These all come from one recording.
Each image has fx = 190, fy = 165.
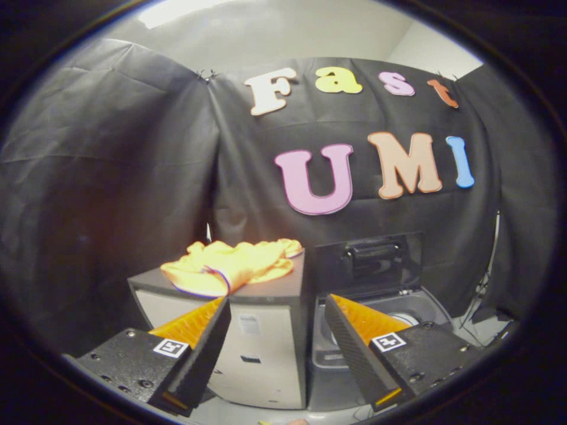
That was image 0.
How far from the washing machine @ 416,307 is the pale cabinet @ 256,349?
478mm.
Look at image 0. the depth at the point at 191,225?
626mm.
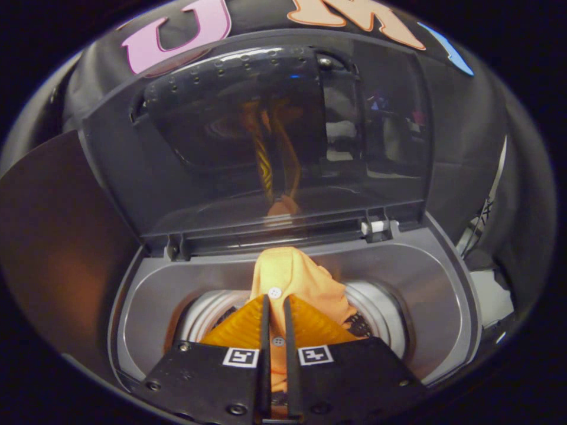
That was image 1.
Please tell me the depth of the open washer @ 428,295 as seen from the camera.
122mm.
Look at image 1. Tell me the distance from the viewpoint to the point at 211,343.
71mm.
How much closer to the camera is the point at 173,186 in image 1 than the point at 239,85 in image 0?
579mm.
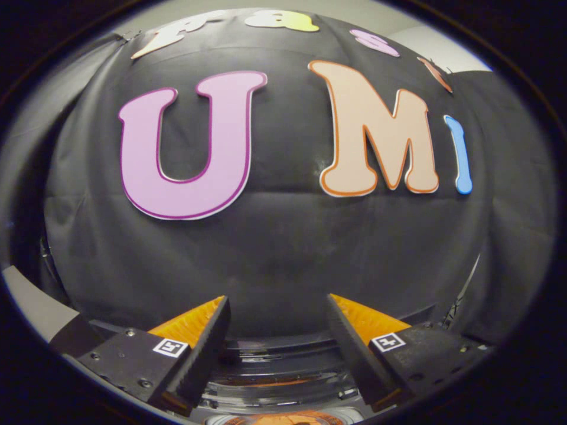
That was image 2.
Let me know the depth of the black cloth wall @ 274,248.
316mm.
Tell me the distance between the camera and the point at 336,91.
260mm.
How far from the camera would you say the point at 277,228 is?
309mm.
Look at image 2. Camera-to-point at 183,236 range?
303mm.
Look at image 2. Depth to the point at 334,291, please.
346mm.
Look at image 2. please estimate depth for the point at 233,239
308mm.
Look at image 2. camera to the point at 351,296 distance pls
354mm.
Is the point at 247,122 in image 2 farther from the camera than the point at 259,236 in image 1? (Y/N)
Y.
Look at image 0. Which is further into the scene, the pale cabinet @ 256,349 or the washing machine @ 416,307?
The washing machine.
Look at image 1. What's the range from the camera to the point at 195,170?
160mm.
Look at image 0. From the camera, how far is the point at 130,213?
419mm.
